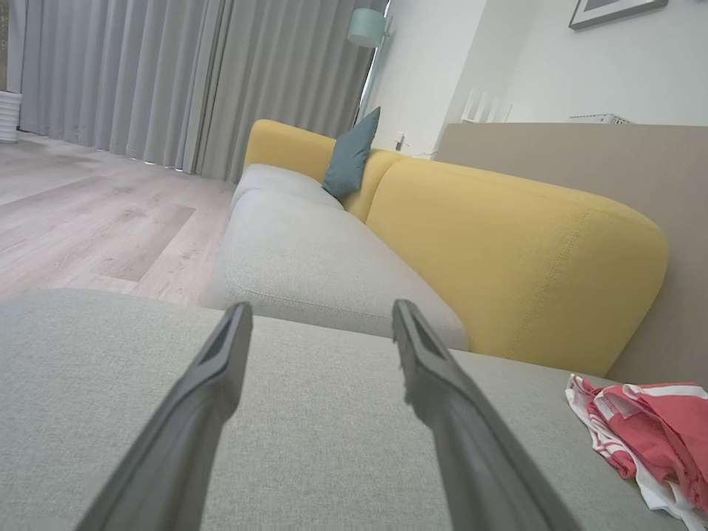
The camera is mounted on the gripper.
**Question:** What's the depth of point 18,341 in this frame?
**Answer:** About 0.30 m from the camera.

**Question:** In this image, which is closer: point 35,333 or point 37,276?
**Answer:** It looks like point 35,333 is nearer.

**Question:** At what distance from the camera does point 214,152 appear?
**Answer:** Somewhere near 3.48 m.

